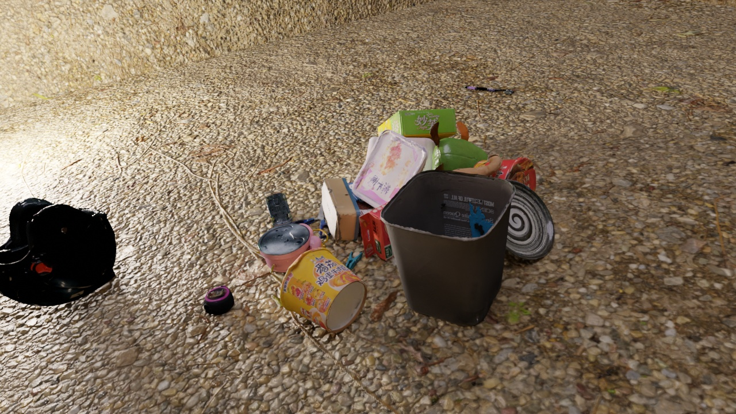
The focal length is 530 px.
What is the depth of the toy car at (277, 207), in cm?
133.5
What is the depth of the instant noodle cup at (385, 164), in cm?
121.3
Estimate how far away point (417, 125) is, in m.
1.408
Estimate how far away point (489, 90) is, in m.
1.846
